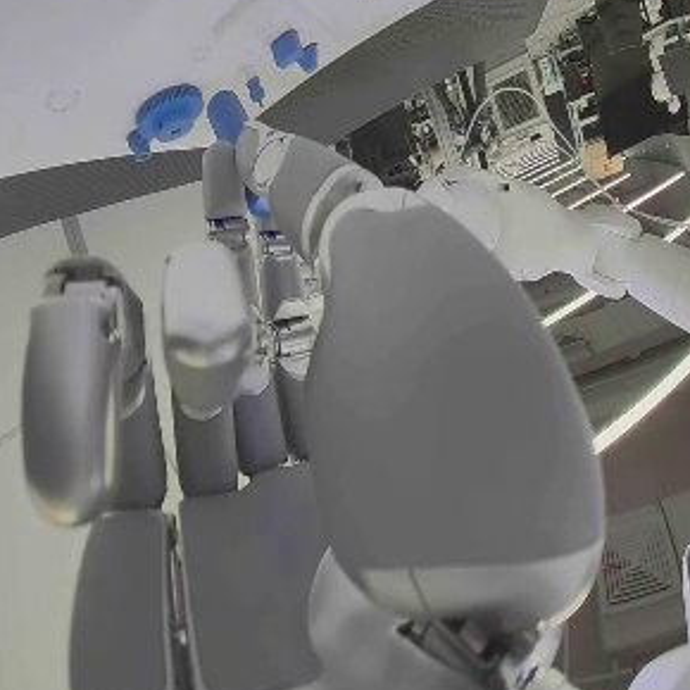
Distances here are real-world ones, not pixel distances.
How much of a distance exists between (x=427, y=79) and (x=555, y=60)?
3.203 meters

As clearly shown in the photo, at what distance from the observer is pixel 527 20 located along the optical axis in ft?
1.104

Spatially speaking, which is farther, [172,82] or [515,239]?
[515,239]

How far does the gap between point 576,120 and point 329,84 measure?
352.6 cm

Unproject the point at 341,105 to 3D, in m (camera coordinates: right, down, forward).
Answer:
(-0.006, -0.294, 0.435)

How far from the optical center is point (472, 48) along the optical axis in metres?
0.391

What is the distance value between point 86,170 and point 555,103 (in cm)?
378.8

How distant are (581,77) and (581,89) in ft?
0.321

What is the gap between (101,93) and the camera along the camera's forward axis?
0.147 meters

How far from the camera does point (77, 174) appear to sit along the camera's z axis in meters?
0.225

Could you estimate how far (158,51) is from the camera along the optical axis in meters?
0.142

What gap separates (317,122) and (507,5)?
323mm

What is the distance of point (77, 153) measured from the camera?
0.191m

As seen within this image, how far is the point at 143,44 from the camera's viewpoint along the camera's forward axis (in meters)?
0.129

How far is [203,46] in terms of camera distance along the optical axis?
6.42 inches

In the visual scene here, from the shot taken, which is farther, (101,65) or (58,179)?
(58,179)

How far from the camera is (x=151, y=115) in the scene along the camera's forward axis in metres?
0.193

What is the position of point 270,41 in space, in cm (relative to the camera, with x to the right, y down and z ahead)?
(-5.9, -18.3, 19.3)

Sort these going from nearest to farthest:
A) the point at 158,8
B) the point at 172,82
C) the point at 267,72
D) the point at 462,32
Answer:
the point at 158,8 → the point at 172,82 → the point at 267,72 → the point at 462,32

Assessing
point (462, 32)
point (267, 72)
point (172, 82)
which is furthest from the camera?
point (462, 32)

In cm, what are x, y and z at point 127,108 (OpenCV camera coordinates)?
(-16.9, -13.7, 18.1)

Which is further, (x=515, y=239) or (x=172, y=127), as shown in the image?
(x=515, y=239)

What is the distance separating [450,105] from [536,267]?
50.7 centimetres
